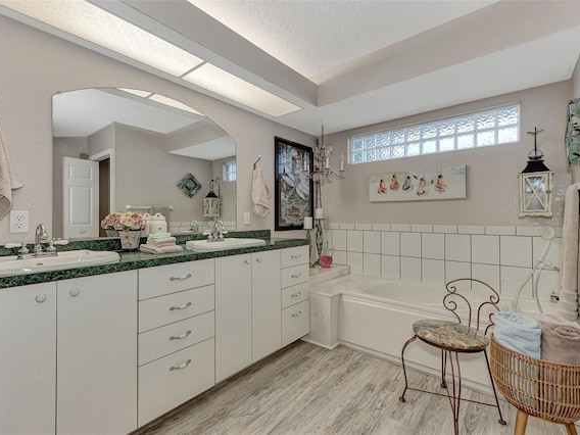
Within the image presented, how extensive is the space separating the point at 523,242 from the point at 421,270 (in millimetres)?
854

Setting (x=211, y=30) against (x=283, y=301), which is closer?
(x=211, y=30)

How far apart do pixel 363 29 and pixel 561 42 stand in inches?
45.0

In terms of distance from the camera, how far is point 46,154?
153 cm

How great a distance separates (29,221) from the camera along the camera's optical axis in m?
1.46

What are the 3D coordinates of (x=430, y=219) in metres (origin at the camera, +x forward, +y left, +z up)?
(2.76, -1.39, -0.01)

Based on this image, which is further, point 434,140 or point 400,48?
point 434,140

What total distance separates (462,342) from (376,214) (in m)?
1.69

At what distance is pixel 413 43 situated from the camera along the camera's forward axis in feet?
6.62

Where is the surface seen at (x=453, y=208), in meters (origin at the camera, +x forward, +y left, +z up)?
(2.63, -1.54, 0.08)

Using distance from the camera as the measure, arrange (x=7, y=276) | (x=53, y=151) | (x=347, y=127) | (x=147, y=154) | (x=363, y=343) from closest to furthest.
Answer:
(x=7, y=276) < (x=53, y=151) < (x=147, y=154) < (x=363, y=343) < (x=347, y=127)

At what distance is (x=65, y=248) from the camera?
5.23ft

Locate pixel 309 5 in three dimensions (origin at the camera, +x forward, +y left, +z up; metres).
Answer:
(1.71, -0.12, 1.30)

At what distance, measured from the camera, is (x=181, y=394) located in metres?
1.59

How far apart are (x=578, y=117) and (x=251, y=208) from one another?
2.40 meters

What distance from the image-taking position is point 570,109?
5.74 ft

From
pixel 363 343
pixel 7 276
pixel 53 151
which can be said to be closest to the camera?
pixel 7 276

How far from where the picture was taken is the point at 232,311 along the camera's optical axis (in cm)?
188

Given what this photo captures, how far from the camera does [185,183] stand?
2240mm

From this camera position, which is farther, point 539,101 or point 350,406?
point 539,101

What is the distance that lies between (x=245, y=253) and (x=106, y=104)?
4.34ft

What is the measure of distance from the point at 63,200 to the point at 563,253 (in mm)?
2648

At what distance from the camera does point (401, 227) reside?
9.62 feet
